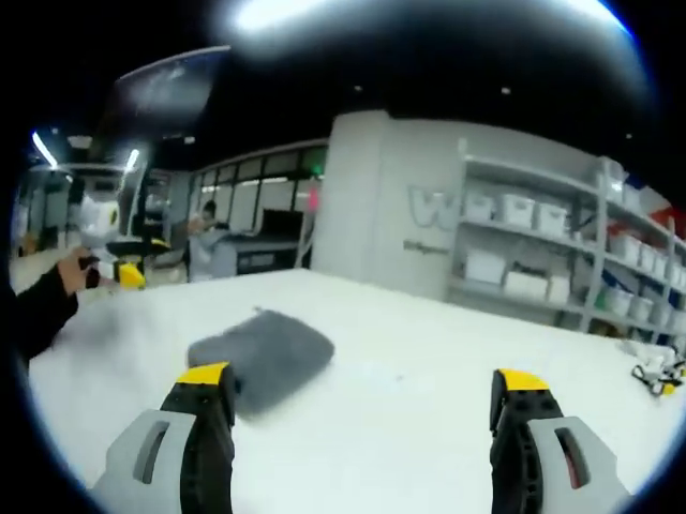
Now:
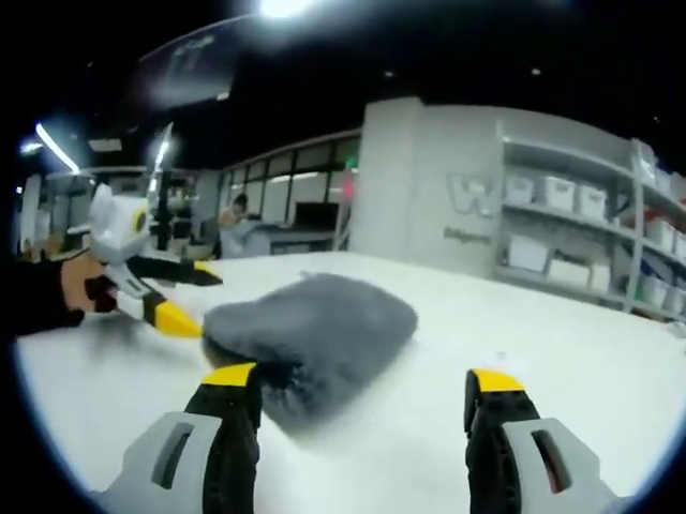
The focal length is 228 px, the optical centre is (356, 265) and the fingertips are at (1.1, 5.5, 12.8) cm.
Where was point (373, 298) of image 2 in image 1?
[303, 334]
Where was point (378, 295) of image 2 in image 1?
[305, 331]
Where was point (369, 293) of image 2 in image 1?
[300, 330]
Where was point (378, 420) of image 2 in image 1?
[298, 431]
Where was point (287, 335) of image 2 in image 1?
[239, 362]
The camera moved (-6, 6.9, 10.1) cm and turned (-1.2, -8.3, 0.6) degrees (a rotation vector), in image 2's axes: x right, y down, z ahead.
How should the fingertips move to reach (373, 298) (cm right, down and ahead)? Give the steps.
Same point in image 1: (303, 334)
Lens distortion: too large to triangulate
Estimated depth ≈ 28.0 cm
Right of the camera = (x − centre x) × depth ÷ focal length = (373 − 356) × 28.0 ÷ 228 = 2.1 cm
Down from the camera = (y − centre y) × depth ÷ focal length = (298 − 265) × 28.0 ÷ 228 = 4.1 cm
Offset = (right, down, depth) − fingertips = (2.1, 4.1, 28.0) − (1.1, 5.5, 12.8) = (1.0, -1.4, 15.2) cm
Between the fingers? no
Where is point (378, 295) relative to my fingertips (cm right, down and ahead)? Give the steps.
Same point in image 1: (305, 331)
Lens distortion: too large to triangulate
Estimated depth ≈ 29.3 cm
Right of the camera = (x − centre x) × depth ÷ focal length = (378 − 356) × 29.3 ÷ 228 = 2.8 cm
Down from the camera = (y − centre y) × depth ÷ focal length = (295 − 265) × 29.3 ÷ 228 = 3.9 cm
Offset = (right, down, depth) − fingertips = (2.8, 3.9, 29.3) − (1.1, 5.5, 12.8) = (1.7, -1.6, 16.5) cm
Between the fingers? no
